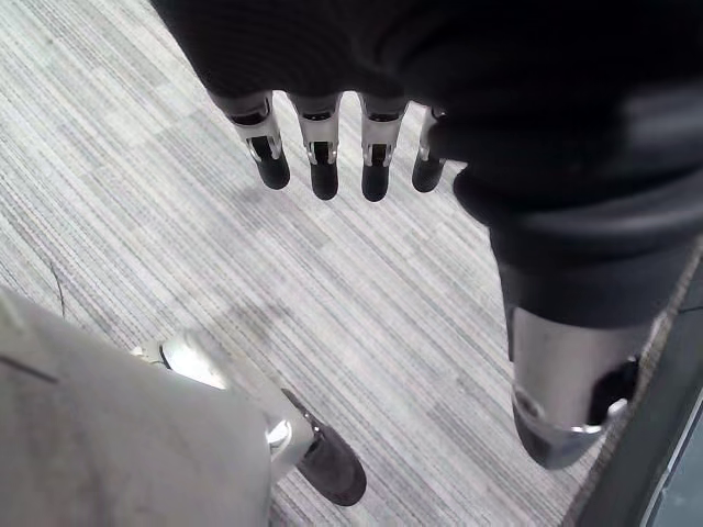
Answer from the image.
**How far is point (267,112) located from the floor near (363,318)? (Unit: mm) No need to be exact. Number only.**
421

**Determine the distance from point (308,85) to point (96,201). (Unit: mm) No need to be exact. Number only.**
568

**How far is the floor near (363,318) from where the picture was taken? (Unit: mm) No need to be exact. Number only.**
525

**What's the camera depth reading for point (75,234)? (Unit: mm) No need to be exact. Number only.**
483

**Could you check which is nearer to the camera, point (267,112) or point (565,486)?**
point (267,112)

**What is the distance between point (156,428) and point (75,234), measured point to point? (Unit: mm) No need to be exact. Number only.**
513

